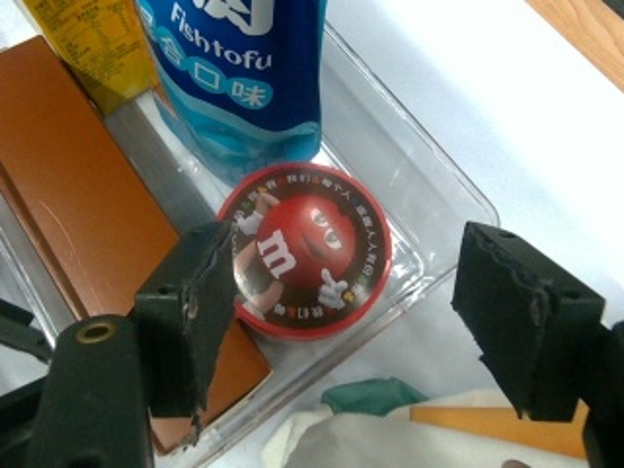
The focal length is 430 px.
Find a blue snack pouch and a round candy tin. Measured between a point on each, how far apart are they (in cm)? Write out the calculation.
Blue snack pouch: at (236, 47), depth ≈ 12.0 cm
Round candy tin: at (311, 246), depth ≈ 15.5 cm
Gap in the image plane ≈ 6.2 cm
Depth gap = 15.5 - 12.0 = 3.5 cm
Total distance = √(gap in the image plane² + depth gap²) = √(6.2² + 3.5²) = 7.1 cm
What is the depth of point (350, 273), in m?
0.15
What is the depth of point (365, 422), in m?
0.14
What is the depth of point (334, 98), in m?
0.26
